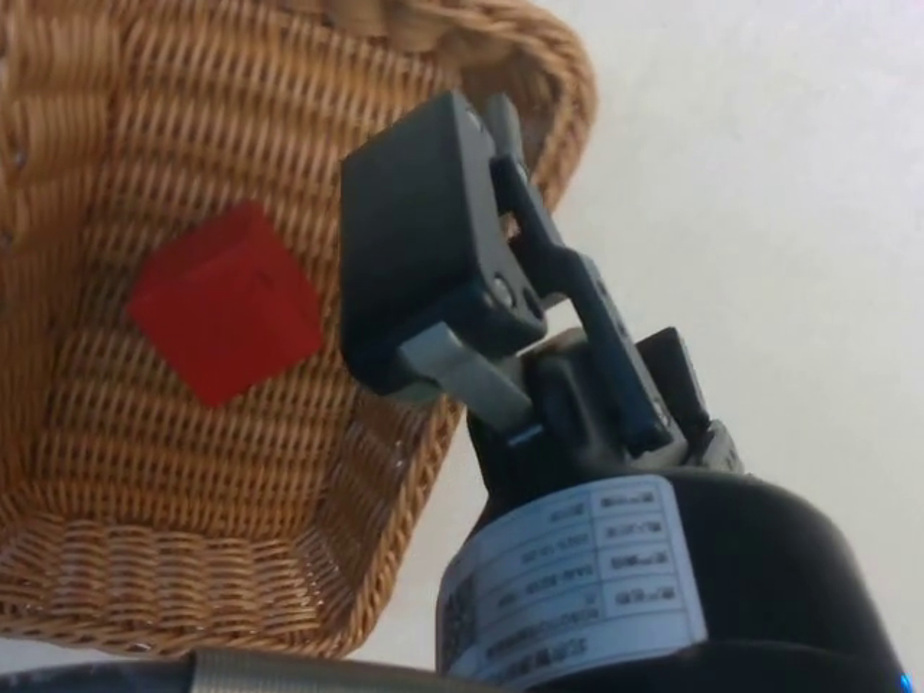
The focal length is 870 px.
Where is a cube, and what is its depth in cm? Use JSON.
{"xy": [225, 303], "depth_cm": 31.7}
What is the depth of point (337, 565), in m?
0.413
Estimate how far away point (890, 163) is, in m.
0.415
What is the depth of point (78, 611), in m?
0.377
